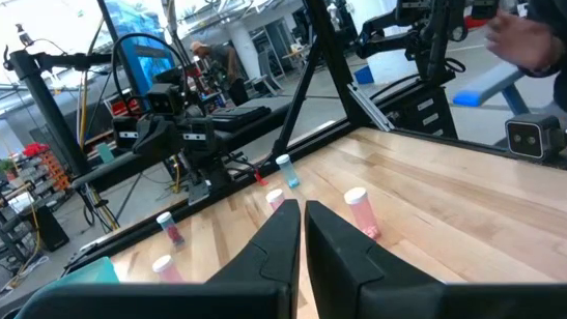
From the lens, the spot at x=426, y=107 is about 0.79 m away.
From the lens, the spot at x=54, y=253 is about 2.67 m away.
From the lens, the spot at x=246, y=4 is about 4.16 m away.
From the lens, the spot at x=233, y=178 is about 0.65 m away.
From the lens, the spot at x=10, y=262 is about 2.84 m away.
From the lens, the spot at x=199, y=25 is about 4.07 m away.
